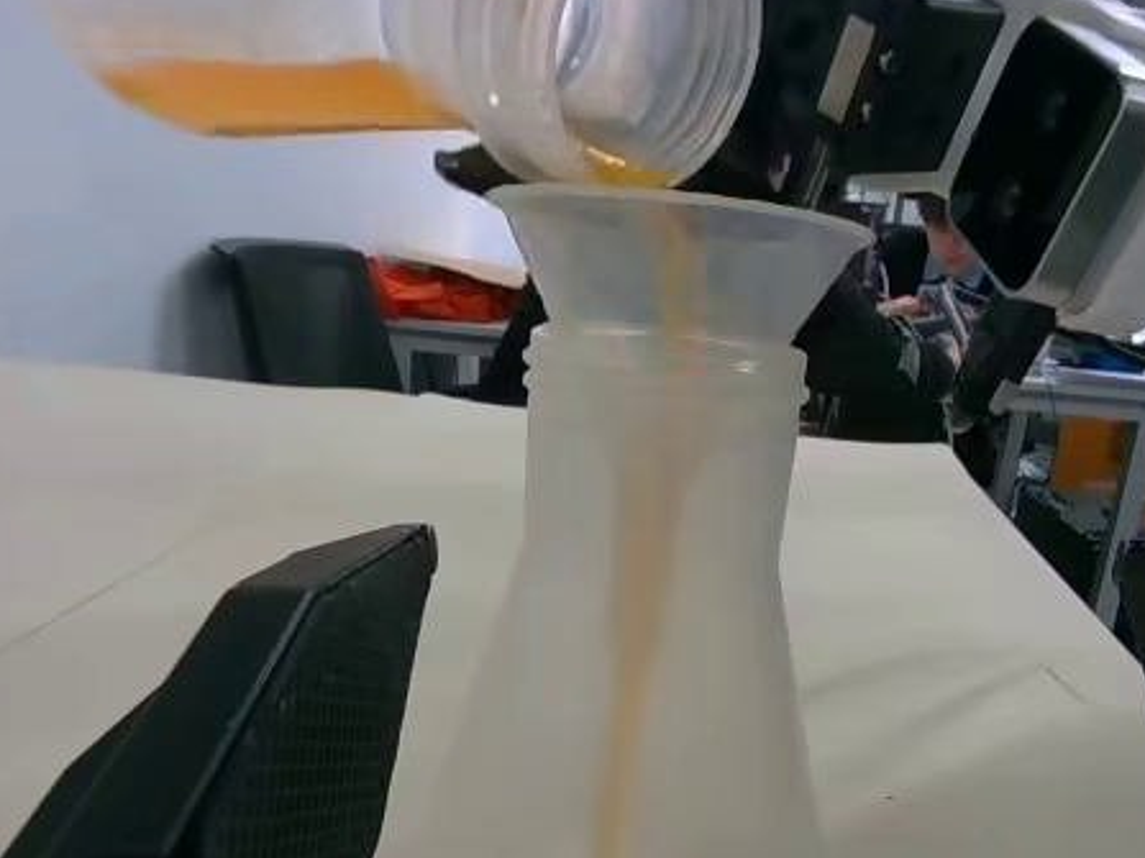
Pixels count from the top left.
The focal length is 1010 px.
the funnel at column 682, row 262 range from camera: 130 millimeters.
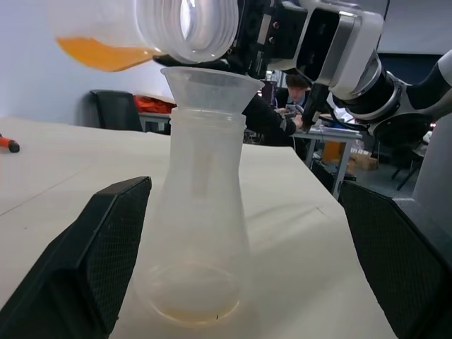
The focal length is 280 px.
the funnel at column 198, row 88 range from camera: 131 millimeters.
